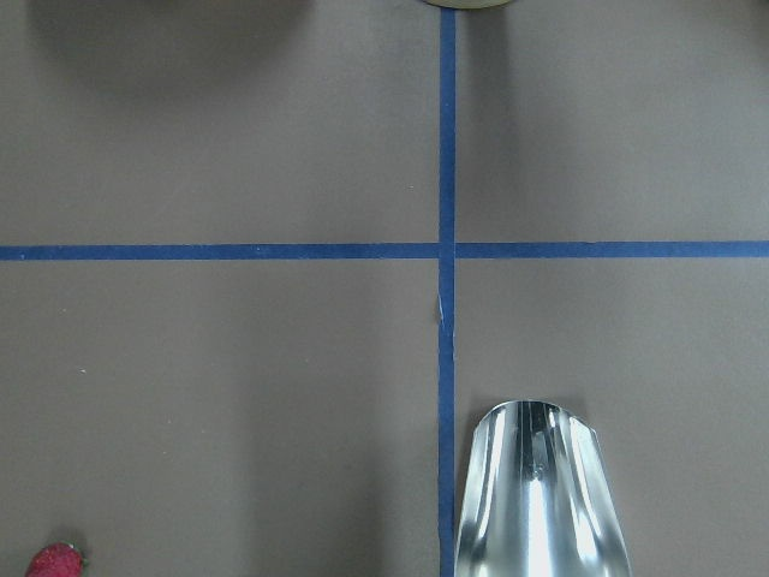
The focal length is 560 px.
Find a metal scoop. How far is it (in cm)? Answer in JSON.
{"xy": [537, 517], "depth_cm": 32.2}
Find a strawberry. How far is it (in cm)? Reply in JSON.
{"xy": [60, 559], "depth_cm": 35.1}
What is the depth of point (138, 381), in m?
0.369
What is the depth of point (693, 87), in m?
0.347
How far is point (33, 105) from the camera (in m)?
0.383
